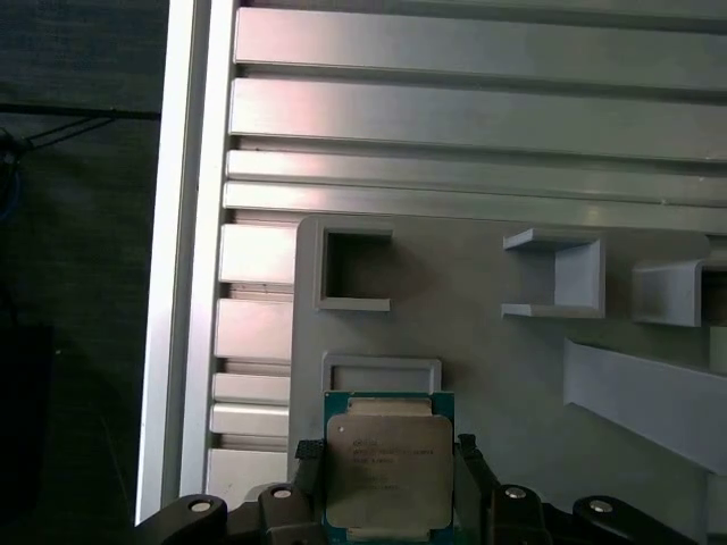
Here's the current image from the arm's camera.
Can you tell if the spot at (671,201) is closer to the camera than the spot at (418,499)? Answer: no
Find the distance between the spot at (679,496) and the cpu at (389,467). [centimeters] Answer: approx. 18.3cm
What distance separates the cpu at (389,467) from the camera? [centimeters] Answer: approx. 15.0cm
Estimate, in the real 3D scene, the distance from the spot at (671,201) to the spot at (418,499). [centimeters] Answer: approx. 21.1cm
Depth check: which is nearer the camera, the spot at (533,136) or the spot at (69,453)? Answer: the spot at (533,136)
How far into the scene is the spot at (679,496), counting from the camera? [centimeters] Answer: approx. 23.1cm
